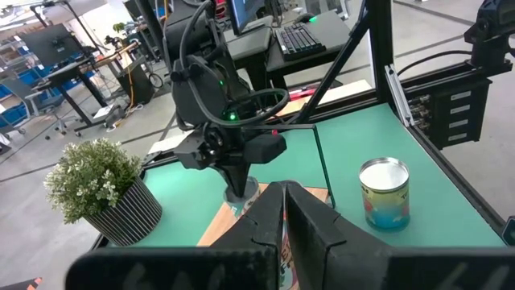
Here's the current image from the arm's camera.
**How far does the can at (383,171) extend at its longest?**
At full length, the can at (383,171) measures close to 11.1 cm.

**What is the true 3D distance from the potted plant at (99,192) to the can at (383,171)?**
The actual distance between the potted plant at (99,192) and the can at (383,171) is close to 49.1 cm.

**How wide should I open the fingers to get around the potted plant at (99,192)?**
Side to side, the width of the potted plant at (99,192) is about 16.3 cm.

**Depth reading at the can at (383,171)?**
Relative to the camera, the can at (383,171) sits at a depth of 37.5 cm.

